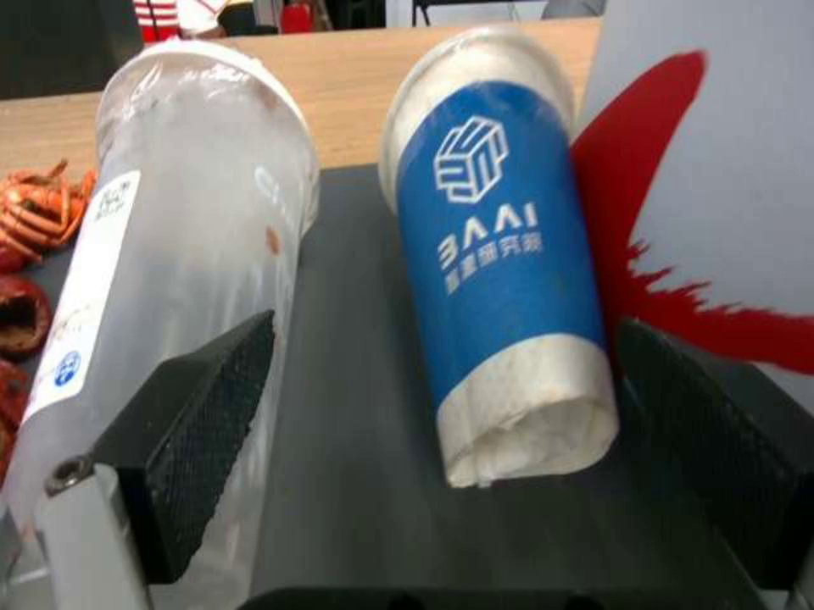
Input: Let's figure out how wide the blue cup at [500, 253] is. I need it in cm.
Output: 6.5 centimeters.
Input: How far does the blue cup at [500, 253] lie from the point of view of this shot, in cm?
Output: 12.8 centimeters.
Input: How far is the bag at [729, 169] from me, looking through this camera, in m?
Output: 0.108 meters.
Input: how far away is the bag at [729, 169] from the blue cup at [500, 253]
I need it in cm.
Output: 6.1 centimeters.
